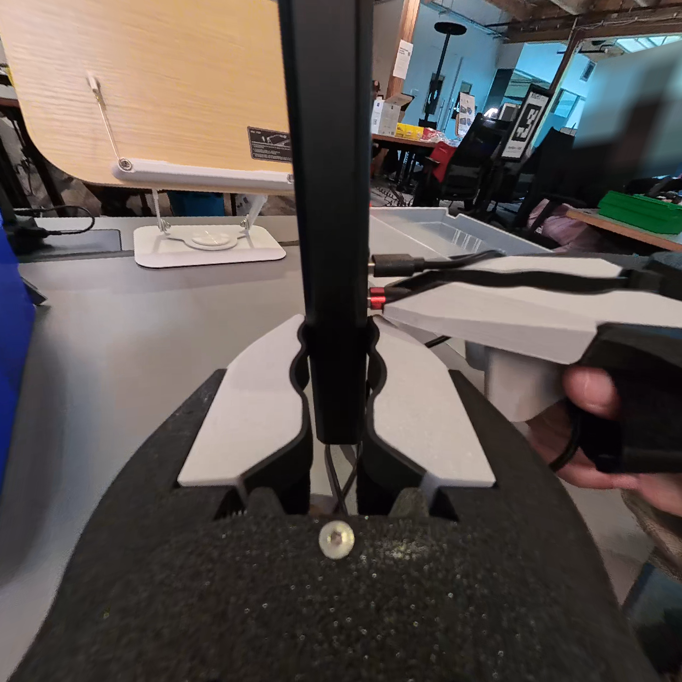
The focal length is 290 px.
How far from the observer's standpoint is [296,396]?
0.272 ft

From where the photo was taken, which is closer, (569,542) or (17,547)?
(569,542)

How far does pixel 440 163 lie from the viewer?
2.608m

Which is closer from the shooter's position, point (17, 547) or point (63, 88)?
point (17, 547)

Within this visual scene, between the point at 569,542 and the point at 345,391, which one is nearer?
the point at 569,542

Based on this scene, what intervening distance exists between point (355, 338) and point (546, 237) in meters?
2.156

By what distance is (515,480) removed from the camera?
0.062 metres

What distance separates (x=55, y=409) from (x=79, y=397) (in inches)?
0.61

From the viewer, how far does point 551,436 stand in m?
0.142

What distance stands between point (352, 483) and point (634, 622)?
187mm

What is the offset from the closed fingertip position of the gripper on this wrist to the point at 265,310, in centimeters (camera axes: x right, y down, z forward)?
(-9.7, -2.9, 22.7)

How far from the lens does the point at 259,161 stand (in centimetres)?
39.4

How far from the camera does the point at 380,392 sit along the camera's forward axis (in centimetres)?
8.4

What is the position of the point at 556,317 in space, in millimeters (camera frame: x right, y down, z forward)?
(66, -7, 88)

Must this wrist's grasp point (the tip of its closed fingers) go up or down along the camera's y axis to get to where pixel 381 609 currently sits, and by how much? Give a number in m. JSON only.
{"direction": "down", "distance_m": 0.049}

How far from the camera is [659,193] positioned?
1363mm

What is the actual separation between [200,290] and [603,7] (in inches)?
330.23

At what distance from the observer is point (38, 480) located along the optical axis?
18.5 cm

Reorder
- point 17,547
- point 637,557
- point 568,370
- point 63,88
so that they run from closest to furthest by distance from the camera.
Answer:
point 568,370
point 17,547
point 637,557
point 63,88

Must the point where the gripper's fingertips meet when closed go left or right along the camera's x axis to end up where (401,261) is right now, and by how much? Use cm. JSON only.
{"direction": "right", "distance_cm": 2.6}

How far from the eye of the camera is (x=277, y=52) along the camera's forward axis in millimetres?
387

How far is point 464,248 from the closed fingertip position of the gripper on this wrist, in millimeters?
474

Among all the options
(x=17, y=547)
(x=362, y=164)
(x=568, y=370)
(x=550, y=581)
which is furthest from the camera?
(x=17, y=547)

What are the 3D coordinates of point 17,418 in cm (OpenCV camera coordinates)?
(-24.2, 5.8, 21.4)

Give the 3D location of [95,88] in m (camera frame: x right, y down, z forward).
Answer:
(-0.254, -0.261, 0.296)

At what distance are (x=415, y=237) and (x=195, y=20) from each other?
1.357 ft

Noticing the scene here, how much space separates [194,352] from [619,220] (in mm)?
1880
